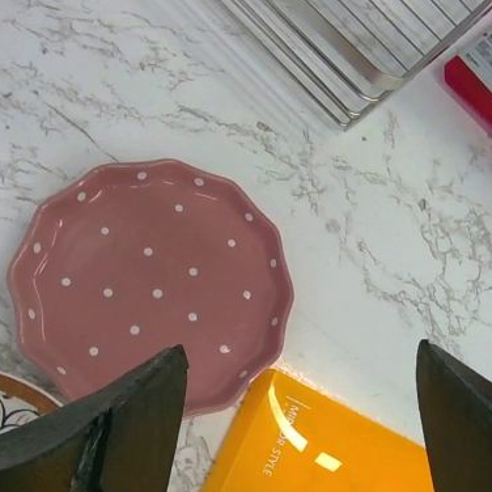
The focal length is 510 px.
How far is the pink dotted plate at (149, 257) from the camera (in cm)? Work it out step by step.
Real size ≈ 19.6 cm
Opposite edges: (11, 264), (291, 302)
Size in pixels = √((291 − 11)² + (302 − 264)²) = 283 px
Distance from the camera = focal length × real size ÷ size in pixels = 510 × 19.6 ÷ 283 = 35.3 cm
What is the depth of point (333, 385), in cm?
41.3
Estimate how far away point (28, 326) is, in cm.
33.8
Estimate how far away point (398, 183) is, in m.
0.48
